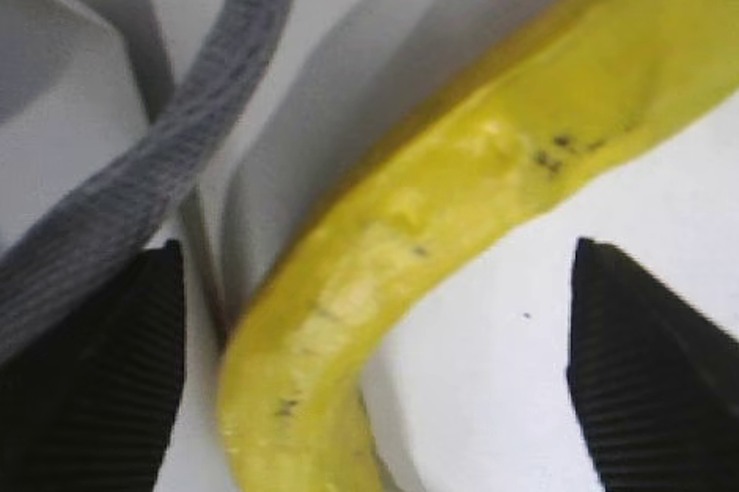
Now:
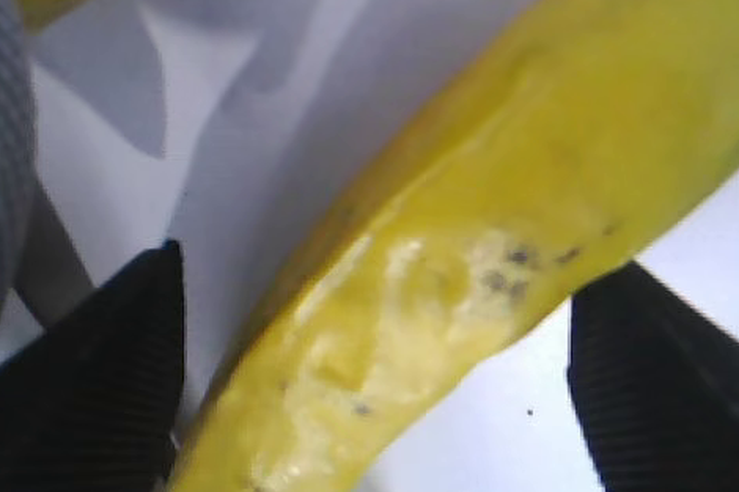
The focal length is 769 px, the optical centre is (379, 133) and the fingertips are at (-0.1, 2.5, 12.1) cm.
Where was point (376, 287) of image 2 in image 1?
[451, 155]
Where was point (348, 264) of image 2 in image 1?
[436, 135]
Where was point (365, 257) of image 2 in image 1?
[449, 131]
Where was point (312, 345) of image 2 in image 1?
[393, 196]
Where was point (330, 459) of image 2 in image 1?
[386, 292]
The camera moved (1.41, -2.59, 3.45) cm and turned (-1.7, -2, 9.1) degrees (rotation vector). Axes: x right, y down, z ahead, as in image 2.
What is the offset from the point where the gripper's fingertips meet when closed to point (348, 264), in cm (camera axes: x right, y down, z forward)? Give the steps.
In image 1: (436, 135)
Lens distortion: small
With the camera's turn undone = (436, 135) rotated by (1.7, 2, -9.1) degrees = (461, 101)
Shift in y = 101 - 264 = -163 px
Pixels from centre = 101 - 133 = -32 px
Depth = (focal length * move down - pixels from centre * move ahead) / shift = (769 * (-2.59) - (-32) * 3.45) / (-163) = (-1991.71 - (-110.4)) / (-163) = -1881.31 / (-163) = 11.5 cm
Right of the camera = (x - centre x) * depth / focal length = (348 - 379) * 11.5 / 769 = -0.5 cm
Down from the camera = (y - centre y) * depth / focal length = (264 - 133) * 11.5 / 769 = 2.0 cm
Offset = (right, down, depth) - fingertips = (-0.5, 2.0, 11.5) - (-0.1, 2.5, 12.1) = (-0.4, -0.5, -0.6) cm
Between the fingers? yes
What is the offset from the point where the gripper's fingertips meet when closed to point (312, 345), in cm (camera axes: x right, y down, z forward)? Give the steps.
In image 1: (393, 196)
Lens distortion: small
With the camera's turn undone = (393, 196) rotated by (1.7, 2, -9.1) degrees = (428, 168)
Shift in y = 168 - 345 = -177 px
Pixels from centre = 168 - 133 = 35 px
Depth = (focal length * move down - pixels from centre * move ahead) / shift = (769 * (-2.59) - 35 * 3.45) / (-177) = (-1991.71 - 120.75) / (-177) = -2112.46 / (-177) = 11.9 cm
Right of the camera = (x - centre x) * depth / focal length = (312 - 379) * 11.9 / 769 = -1.0 cm
Down from the camera = (y - centre y) * depth / focal length = (345 - 133) * 11.9 / 769 = 3.3 cm
Offset = (right, down, depth) - fingertips = (-1.0, 3.3, 11.9) - (-0.1, 2.5, 12.1) = (-0.9, 0.8, -0.2) cm
Between the fingers? yes
